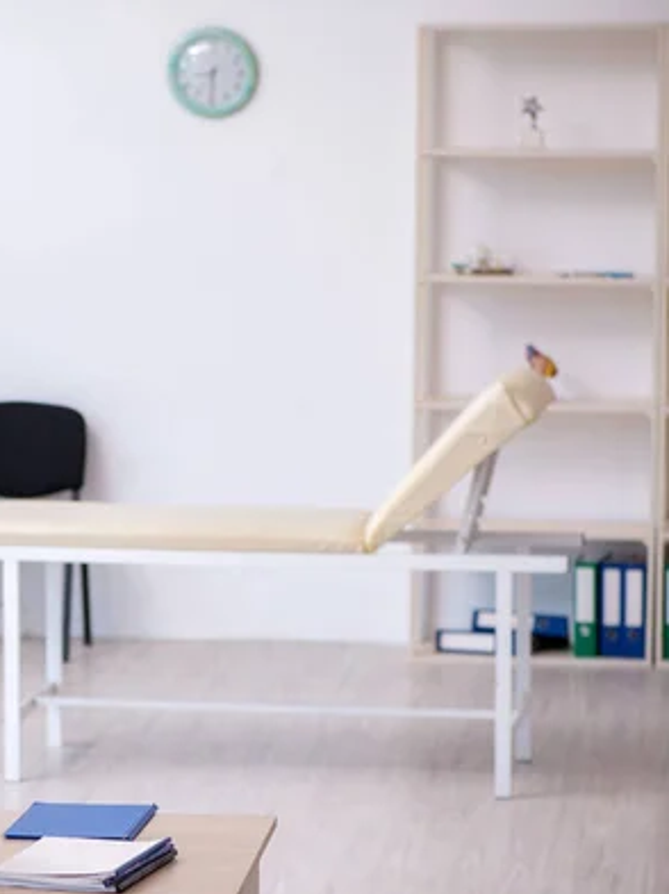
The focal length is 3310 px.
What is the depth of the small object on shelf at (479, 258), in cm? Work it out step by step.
Edges: (450, 263), (515, 264)
Physical span ≈ 21.7 cm
Apparent span = sqrt((515 - 450)^2 + (264 - 263)^2) = 65 px
Distance from the camera = focal length * physical span / apparent span = 3310 * 21.7 / 65 = 1105.0 cm
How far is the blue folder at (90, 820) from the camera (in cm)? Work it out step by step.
Edges: (14, 820), (151, 820)
Physical span ≈ 20.2 cm
Apparent span = 151 - 14 = 137 px
Distance from the camera = focal length * physical span / apparent span = 3310 * 20.2 / 137 = 488.0 cm
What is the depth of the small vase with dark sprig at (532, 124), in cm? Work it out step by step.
Edges: (532, 94), (532, 147)
Physical span ≈ 17.6 cm
Apparent span = 147 - 94 = 53 px
Distance from the camera = focal length * physical span / apparent span = 3310 * 17.6 / 53 = 1099.2 cm
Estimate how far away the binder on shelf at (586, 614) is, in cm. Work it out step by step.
Edges: (586, 560), (585, 657)
Physical span ≈ 32.1 cm
Apparent span = sqrt((586 - 585)^2 + (657 - 560)^2) = 97 px
Distance from the camera = focal length * physical span / apparent span = 3310 * 32.1 / 97 = 1095.4 cm
